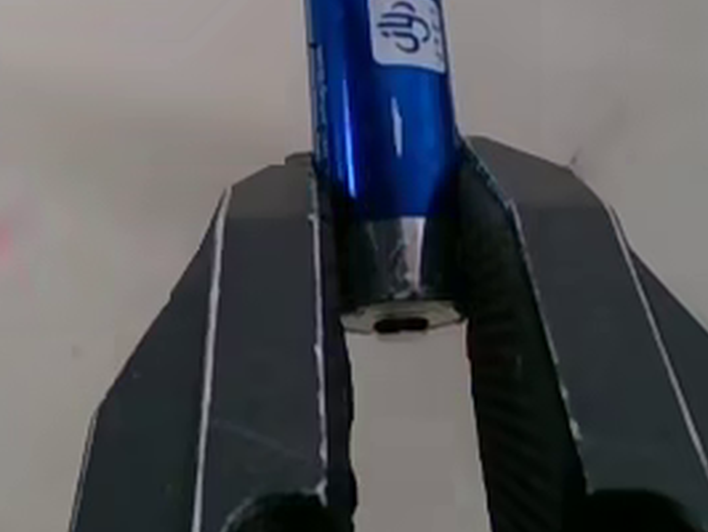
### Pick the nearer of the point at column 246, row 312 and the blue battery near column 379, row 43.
The point at column 246, row 312

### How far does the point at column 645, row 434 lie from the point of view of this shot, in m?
0.064 m

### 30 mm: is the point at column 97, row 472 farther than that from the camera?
Yes

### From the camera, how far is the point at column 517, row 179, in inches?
3.4 in

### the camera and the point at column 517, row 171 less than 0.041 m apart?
No

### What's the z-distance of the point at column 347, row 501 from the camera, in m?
0.063 m

